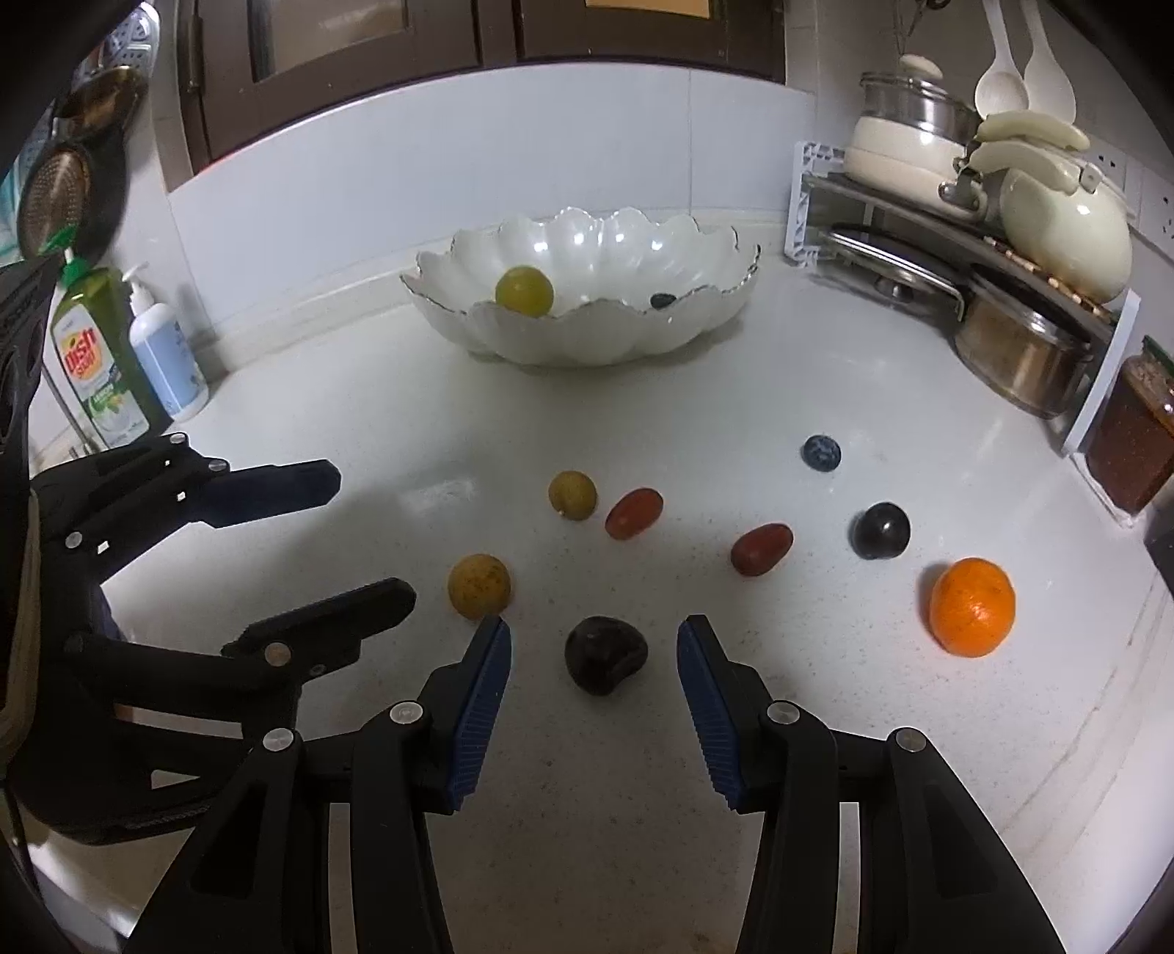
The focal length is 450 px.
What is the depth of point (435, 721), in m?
0.076
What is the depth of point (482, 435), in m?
0.267
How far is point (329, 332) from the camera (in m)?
0.417
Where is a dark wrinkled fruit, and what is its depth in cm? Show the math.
Position in the image: (605, 650)
Opposite edges: (571, 676), (633, 626)
Apparent span = √((633 - 571)² + (676 - 626)²) = 80 px
Physical span ≈ 2.8 cm
Depth = focal length · physical span / apparent span = 450 · 2.8 / 80 = 15.8 cm
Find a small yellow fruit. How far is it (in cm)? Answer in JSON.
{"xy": [523, 289], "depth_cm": 32.3}
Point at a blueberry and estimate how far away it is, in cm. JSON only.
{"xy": [821, 452], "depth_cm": 22.5}
